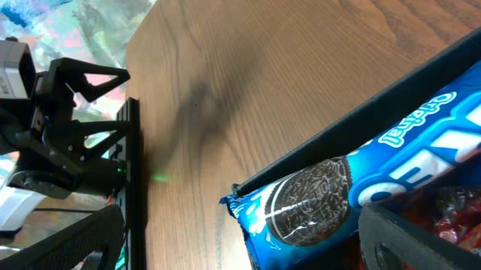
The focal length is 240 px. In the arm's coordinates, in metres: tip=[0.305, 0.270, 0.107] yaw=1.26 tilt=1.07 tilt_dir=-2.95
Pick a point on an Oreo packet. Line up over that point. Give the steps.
Oreo packet: pixel (296, 216)
Where the gripper would land: (282, 228)
Offset right in the image ≈ 0.008 m
Offset up in the image ≈ 0.005 m
Image right, in the arm's axes = (cos(yaw), sin(yaw)) = (cos(1.26), sin(1.26)) = (0.306, 0.952)
Image up, in the arm's axes = (-sin(yaw), cos(yaw)) = (-0.952, 0.306)
Move = offset right × image right + offset up × image up = 0.008 × (0.306, 0.952) + 0.005 × (-0.952, 0.306) = (-0.002, 0.009) m
New position = tip + move = (0.305, 0.270) + (-0.002, 0.009) = (0.303, 0.279) m
Length of the move = √((-0.002)² + 0.009²) = 0.009 m
Lined up to begin with (within 0.02 m)? 0.009 < 0.02, so yes
